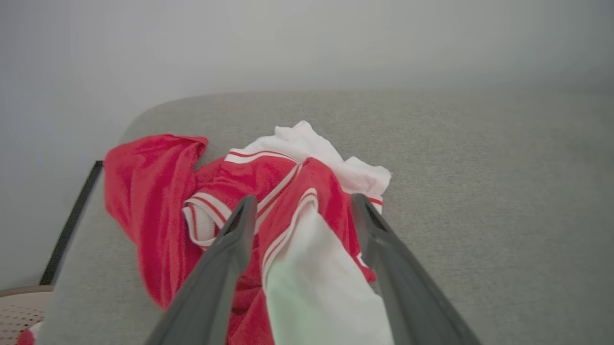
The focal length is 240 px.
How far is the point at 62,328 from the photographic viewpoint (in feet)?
0.62

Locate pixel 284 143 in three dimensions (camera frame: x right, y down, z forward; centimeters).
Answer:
(-2.2, -2.4, 25.5)

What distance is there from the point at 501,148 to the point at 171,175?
0.38m

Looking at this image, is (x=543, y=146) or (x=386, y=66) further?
(x=386, y=66)

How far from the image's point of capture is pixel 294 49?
16.29 inches

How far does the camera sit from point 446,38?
411 millimetres

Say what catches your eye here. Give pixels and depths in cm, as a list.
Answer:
- shirt [159, 201]: 20.8 cm
- grey cushion [479, 215]: 24.0 cm
- white sleeve [317, 287]: 13.3 cm

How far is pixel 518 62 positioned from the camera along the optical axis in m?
0.46

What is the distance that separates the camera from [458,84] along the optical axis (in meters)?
0.49

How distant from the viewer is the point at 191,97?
352 mm

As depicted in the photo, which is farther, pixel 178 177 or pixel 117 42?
pixel 117 42

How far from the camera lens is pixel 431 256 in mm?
216

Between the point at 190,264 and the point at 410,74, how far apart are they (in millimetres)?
484

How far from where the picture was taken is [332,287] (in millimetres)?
138

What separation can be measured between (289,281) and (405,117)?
0.28 metres

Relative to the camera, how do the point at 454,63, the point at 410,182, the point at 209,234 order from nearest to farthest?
the point at 209,234
the point at 410,182
the point at 454,63

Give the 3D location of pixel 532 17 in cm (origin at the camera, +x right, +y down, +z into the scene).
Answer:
(38.8, -25.6, 38.5)

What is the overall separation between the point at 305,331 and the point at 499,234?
219mm
